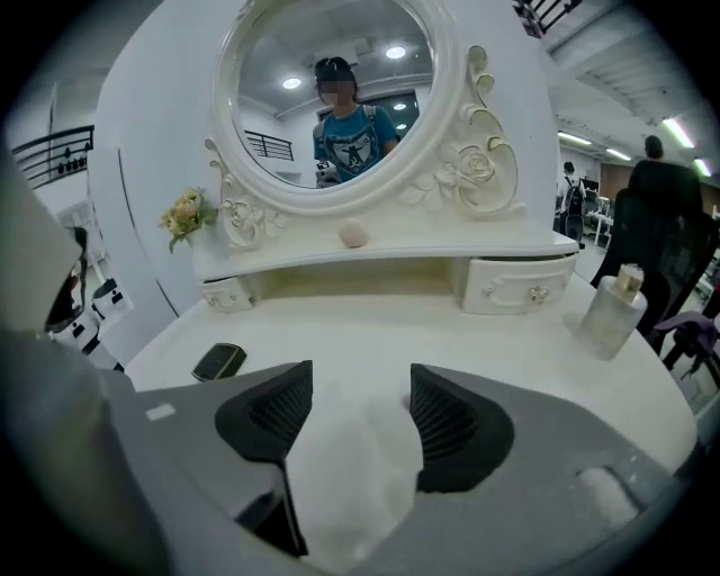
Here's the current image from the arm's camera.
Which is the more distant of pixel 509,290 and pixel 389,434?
pixel 509,290
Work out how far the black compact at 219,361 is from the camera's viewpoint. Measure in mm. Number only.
175
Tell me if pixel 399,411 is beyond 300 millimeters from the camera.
No.
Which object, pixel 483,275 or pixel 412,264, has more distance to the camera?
pixel 412,264
